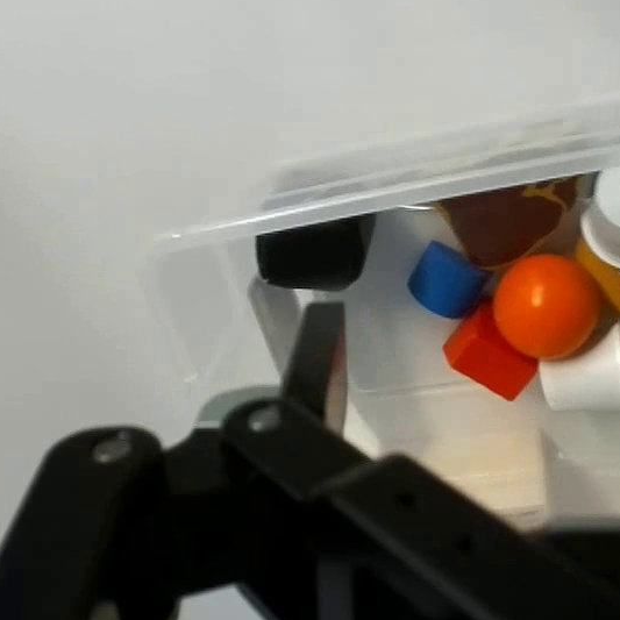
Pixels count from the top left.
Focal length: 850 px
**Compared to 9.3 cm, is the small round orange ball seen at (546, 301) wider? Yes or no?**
No.

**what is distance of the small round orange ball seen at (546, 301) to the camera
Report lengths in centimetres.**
40.9 cm.

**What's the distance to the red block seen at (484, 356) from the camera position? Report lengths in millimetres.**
431 mm.

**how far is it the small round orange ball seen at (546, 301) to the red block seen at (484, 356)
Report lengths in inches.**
1.8 in.

